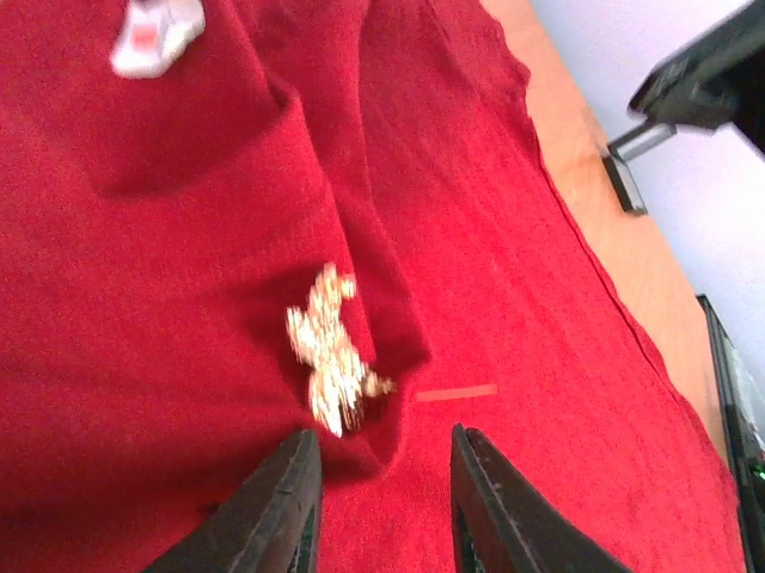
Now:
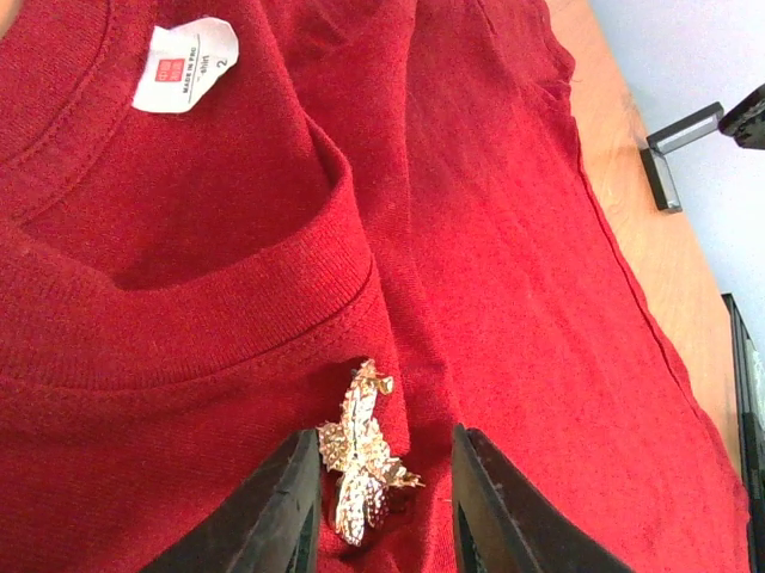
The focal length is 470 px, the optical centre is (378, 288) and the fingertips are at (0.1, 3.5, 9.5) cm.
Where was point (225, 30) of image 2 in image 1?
[193, 4]
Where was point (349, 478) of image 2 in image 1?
[321, 376]
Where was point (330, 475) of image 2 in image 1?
[302, 371]
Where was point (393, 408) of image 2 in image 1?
[358, 314]
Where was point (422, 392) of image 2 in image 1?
[387, 310]
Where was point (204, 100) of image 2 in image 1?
[175, 63]
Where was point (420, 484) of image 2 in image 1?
[391, 389]
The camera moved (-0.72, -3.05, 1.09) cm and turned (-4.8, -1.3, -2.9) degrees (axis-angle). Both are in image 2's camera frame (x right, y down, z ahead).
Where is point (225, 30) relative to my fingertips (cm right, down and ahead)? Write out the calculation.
Same point in image 1: (193, 4)
Lens distortion: small
With the camera's turn undone = (193, 4) rotated by (4.8, 1.3, 2.9) degrees = (211, -59)
Disparity in y = -59 − 30 = -89 px
Pixels from centre = -59 − 288 = -347 px
Depth = (focal length × move down − pixels from centre × move ahead) ÷ disparity = (470 × (-3.05) − (-347) × 1.09) ÷ (-89) = (-1433.5 − (-378.23)) ÷ (-89) = -1055.27 ÷ (-89) = 11.9 cm
Right of the camera = (x − centre x) × depth ÷ focal length = (225 − 378) × 11.9 ÷ 470 = -3.9 cm
Down from the camera = (y − centre y) × depth ÷ focal length = (30 − 288) × 11.9 ÷ 470 = -6.5 cm
From the fingertips = (right, down, depth) − fingertips = (-3.9, -6.5, 11.9) − (0.1, 3.5, 9.5) = (-4.0, -10.0, 2.4) cm
Between the fingers? no
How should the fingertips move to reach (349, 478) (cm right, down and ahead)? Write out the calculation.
Same point in image 1: (321, 376)
Lens distortion: small
With the camera's turn undone = (321, 376) rotated by (4.8, 1.3, 2.9) degrees = (329, 333)
Disparity in y = 333 − 478 = -145 px
Pixels from centre = 333 − 288 = 45 px
Depth = (focal length × move down − pixels from centre × move ahead) ÷ disparity = (470 × (-3.05) − 45 × 1.09) ÷ (-145) = (-1433.5 − 49.05) ÷ (-145) = -1482.55 ÷ (-145) = 10.2 cm
Right of the camera = (x − centre x) × depth ÷ focal length = (349 − 378) × 10.2 ÷ 470 = -0.6 cm
Down from the camera = (y − centre y) × depth ÷ focal length = (478 − 288) × 10.2 ÷ 470 = 4.1 cm
From the fingertips = (right, down, depth) − fingertips = (-0.6, 4.1, 10.2) − (0.1, 3.5, 9.5) = (-0.7, 0.6, 0.7) cm
Between the fingers? yes
